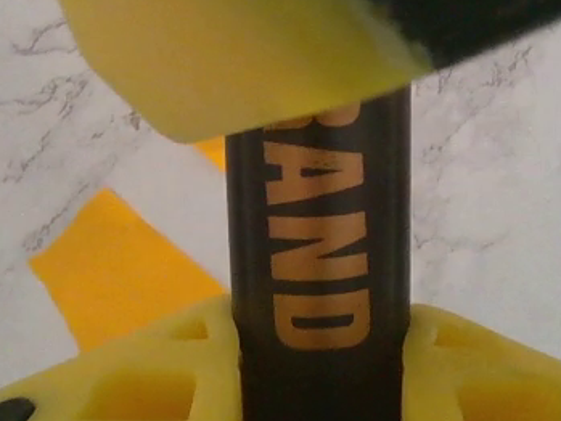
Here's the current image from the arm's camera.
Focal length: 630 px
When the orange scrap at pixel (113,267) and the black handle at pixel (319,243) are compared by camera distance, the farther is the orange scrap.
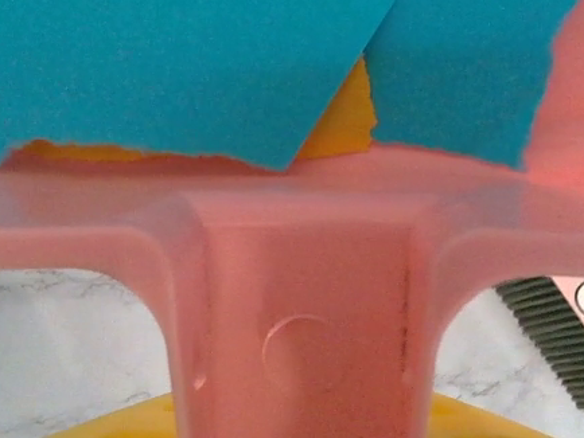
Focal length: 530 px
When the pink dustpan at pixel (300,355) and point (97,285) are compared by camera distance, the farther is point (97,285).
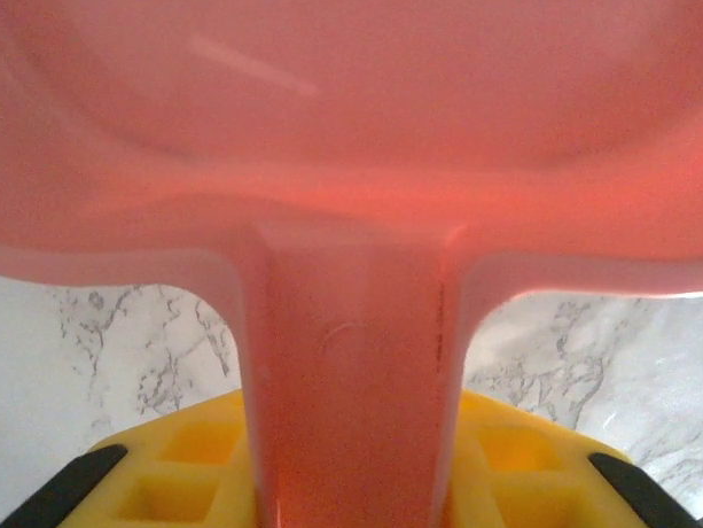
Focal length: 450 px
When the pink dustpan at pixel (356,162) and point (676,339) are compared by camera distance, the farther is point (676,339).
